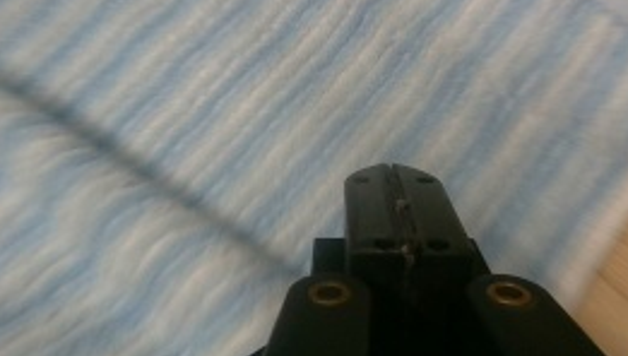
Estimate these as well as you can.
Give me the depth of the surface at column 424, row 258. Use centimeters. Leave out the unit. 7.7
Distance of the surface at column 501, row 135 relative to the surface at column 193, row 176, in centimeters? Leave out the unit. 9.6
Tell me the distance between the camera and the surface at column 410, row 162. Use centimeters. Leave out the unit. 15.8
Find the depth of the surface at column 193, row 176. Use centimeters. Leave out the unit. 16.3
